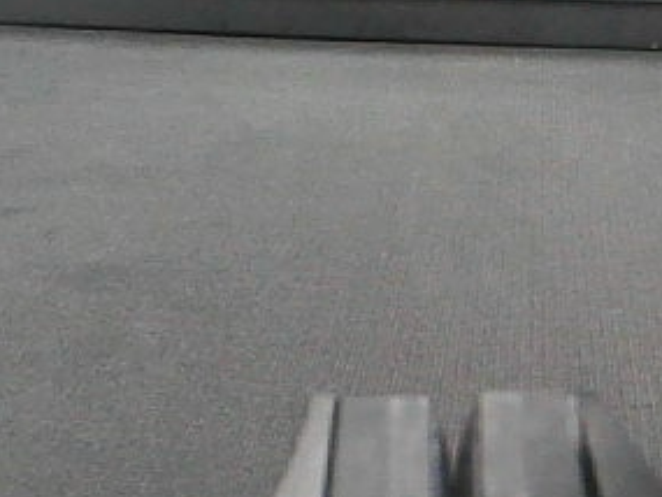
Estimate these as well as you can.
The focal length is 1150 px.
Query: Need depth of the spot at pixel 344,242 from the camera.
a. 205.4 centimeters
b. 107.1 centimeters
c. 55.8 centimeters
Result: c. 55.8 centimeters
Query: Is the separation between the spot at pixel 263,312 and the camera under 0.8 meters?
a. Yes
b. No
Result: a. Yes
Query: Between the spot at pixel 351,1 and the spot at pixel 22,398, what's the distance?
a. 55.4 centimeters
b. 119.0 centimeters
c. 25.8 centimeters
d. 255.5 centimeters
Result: a. 55.4 centimeters
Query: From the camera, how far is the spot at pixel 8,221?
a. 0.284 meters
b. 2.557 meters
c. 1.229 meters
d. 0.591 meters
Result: d. 0.591 meters
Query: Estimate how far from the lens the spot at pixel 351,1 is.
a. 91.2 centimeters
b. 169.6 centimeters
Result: a. 91.2 centimeters
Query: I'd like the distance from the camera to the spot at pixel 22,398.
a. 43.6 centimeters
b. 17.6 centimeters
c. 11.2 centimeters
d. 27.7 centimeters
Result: a. 43.6 centimeters
